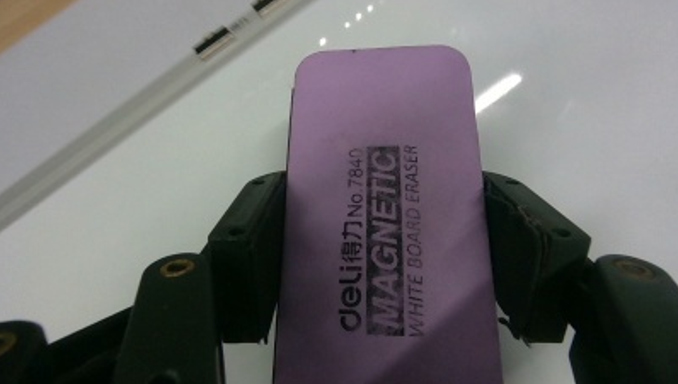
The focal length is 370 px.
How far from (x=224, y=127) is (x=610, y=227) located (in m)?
0.145

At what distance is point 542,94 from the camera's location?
13.0 cm

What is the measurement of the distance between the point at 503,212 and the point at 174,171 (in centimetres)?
13.0

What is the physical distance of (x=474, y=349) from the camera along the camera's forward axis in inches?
2.84

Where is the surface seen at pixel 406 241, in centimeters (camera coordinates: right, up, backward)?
(1.4, -1.1, -7.9)

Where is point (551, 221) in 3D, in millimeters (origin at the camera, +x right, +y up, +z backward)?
(39, -5, -67)

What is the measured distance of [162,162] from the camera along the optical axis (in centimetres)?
15.7

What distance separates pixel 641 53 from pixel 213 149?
0.539ft

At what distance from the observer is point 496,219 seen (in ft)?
0.253

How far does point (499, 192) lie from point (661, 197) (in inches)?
2.89

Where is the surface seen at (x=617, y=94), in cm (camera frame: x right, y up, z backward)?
(9.6, 3.4, -12.5)

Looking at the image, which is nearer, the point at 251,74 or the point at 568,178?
the point at 568,178

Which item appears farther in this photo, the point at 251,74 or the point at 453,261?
the point at 251,74

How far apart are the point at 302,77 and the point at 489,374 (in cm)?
7.9

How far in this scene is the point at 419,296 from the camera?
0.248 ft

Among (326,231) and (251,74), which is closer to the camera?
(326,231)

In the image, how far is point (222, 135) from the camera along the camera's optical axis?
154mm

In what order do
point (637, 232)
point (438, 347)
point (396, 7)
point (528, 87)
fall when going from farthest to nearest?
point (396, 7)
point (528, 87)
point (637, 232)
point (438, 347)

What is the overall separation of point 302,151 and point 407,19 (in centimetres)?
9.8

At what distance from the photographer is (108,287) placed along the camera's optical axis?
14.4cm

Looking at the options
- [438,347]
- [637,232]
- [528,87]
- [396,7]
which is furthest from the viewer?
[396,7]

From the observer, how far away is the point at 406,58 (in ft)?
0.303

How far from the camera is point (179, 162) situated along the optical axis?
15.5cm
